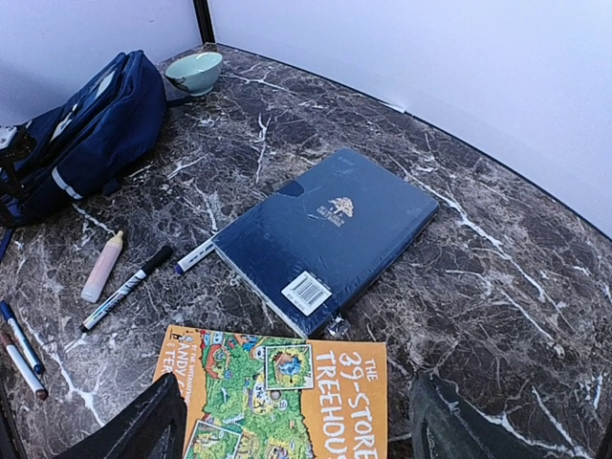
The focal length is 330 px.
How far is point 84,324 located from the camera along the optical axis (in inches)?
11.58

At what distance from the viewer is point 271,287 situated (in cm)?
30.3

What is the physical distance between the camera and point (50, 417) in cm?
23.5

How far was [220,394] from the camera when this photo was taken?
0.785ft

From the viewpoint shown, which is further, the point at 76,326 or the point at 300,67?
the point at 300,67

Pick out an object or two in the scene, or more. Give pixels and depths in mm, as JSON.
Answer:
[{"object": "orange book", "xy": [287, 392], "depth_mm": 239}]

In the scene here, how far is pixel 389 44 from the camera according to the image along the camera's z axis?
0.478m

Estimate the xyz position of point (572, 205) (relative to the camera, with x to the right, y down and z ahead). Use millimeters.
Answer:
(422, -38, 380)

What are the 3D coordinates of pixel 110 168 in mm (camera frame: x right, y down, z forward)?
(-267, -88, 412)

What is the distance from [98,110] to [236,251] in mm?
301

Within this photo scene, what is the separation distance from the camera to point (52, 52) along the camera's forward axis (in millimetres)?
562

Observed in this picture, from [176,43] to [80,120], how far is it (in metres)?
0.563

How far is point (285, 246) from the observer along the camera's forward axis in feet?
1.084

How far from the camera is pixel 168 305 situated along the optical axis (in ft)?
1.043

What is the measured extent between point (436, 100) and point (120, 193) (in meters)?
0.518

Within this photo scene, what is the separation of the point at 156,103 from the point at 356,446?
52.3cm

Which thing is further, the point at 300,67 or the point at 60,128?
the point at 300,67

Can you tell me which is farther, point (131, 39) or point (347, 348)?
point (131, 39)
